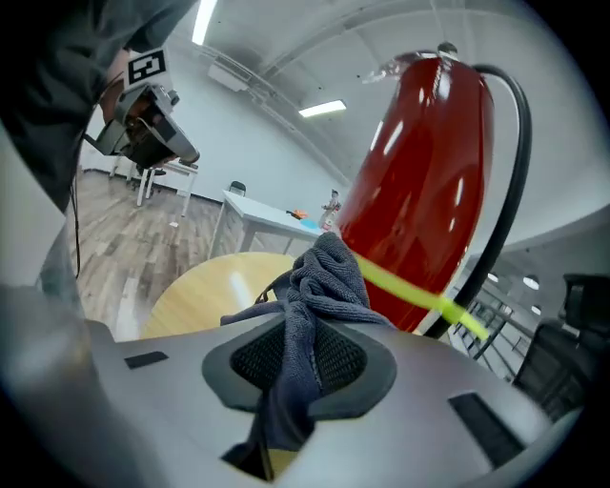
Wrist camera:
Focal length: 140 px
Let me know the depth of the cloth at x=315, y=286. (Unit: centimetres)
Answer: 10.1 cm
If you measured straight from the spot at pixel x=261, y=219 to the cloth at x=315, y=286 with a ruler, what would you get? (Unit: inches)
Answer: 23.6 in
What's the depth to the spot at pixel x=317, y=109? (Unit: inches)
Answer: 89.2 in
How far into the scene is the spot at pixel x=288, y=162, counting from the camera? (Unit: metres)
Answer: 4.305 m
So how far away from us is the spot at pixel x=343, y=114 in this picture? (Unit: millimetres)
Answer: 3041 mm
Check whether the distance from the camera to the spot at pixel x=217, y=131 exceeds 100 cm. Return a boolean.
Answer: True
